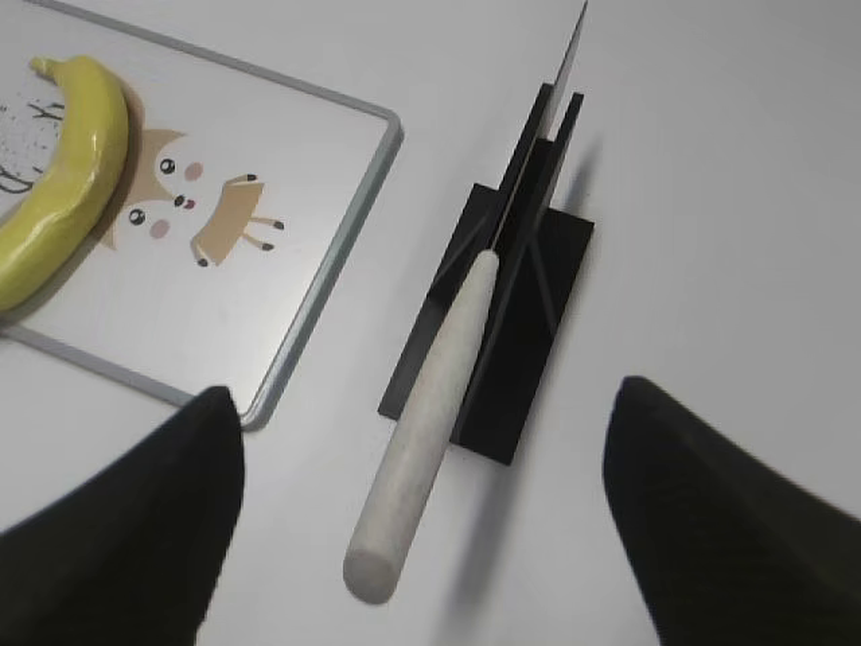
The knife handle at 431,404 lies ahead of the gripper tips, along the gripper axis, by 3.5 in.
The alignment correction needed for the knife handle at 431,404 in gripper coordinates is 0.1 in right and 2.1 in down.
